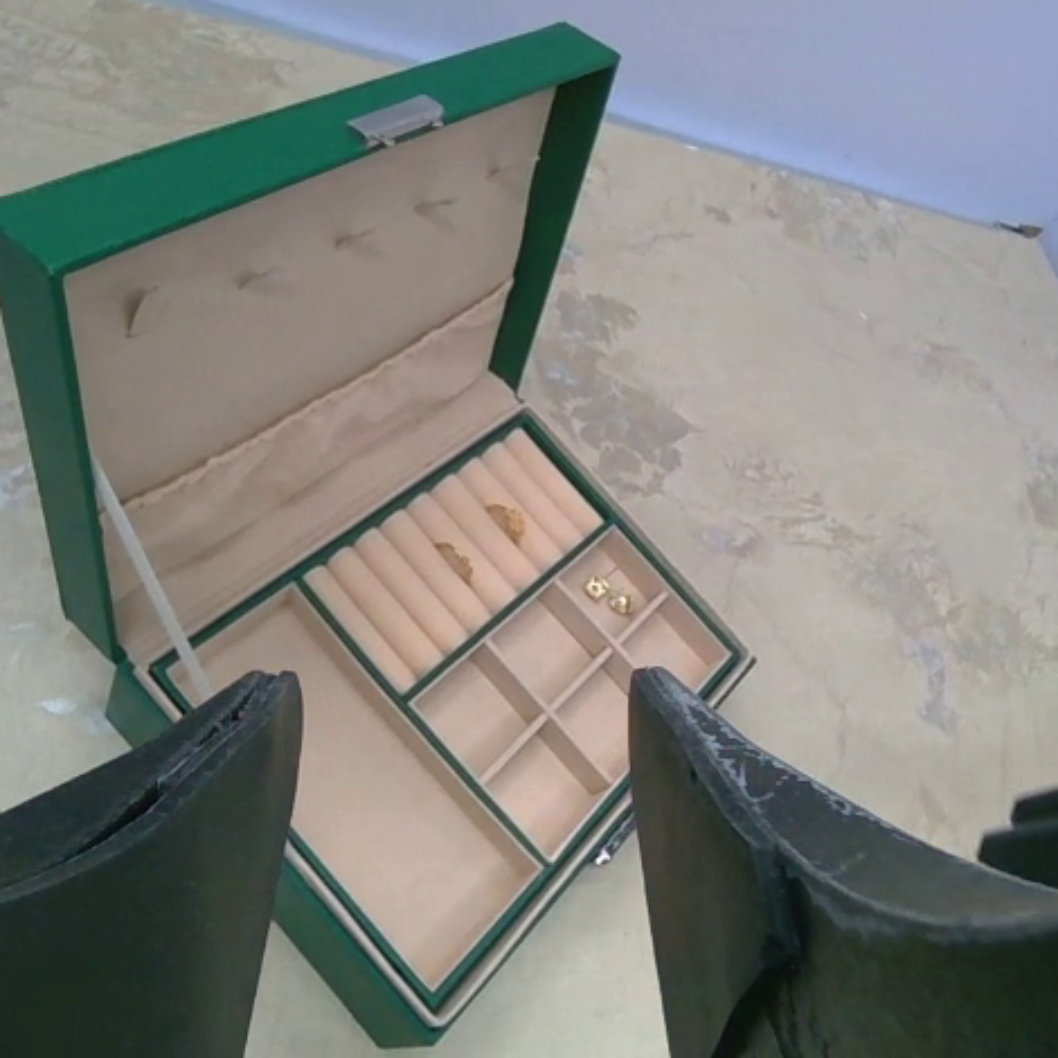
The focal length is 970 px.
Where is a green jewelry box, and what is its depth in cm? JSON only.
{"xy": [327, 518], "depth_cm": 39.9}
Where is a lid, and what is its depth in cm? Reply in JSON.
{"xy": [228, 269], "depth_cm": 28.2}
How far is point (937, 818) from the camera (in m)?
0.540
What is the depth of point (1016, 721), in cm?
60.2
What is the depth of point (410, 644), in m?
0.392
